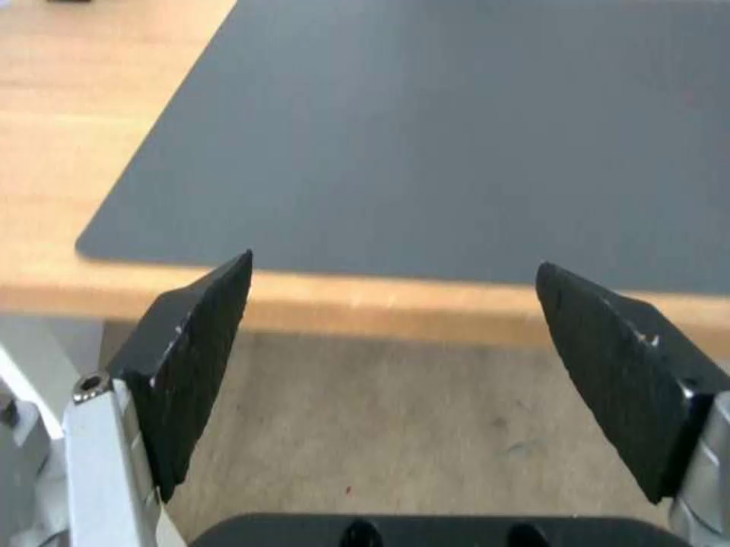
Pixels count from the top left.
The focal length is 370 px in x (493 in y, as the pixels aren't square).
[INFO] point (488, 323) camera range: 204 millimetres
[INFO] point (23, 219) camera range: 231 millimetres
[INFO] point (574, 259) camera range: 216 millimetres
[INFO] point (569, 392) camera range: 1060 millimetres
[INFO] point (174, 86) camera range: 329 millimetres
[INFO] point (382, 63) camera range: 360 millimetres
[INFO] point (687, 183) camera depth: 255 millimetres
